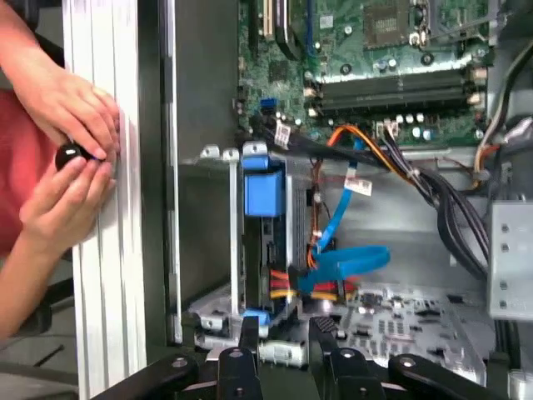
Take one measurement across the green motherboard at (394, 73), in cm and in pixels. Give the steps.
True size ≈ 24.0 cm
Endpoints: (239, 73), (485, 73)
Size in pixels = 485 - 239 = 246 px
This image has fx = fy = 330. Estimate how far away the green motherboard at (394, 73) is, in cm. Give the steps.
Distance = focal length * true size / size in pixels = 330 * 24.0 / 246 = 32.2 cm
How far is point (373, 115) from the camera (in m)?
0.322
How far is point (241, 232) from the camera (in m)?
0.234
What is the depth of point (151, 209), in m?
0.233
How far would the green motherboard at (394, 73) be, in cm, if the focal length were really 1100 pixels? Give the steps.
Distance = focal length * true size / size in pixels = 1100 * 24.0 / 246 = 107.3 cm
